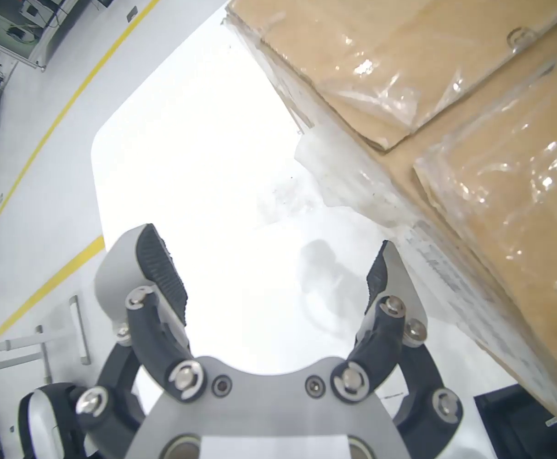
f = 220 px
What's the distance to point x=194, y=10 from the camera position (mm)? Tell me briefly.
Roughly 1258 mm from the viewpoint.
Check whether the distance from the camera to point x=79, y=64 is below 1000 mm.
No
What's the camera depth reading for point x=95, y=170 (mm)? Answer in a sentence.
That's 428 mm.
the depth at point x=299, y=345 (mm)? Tell me briefly.
About 240 mm from the camera.
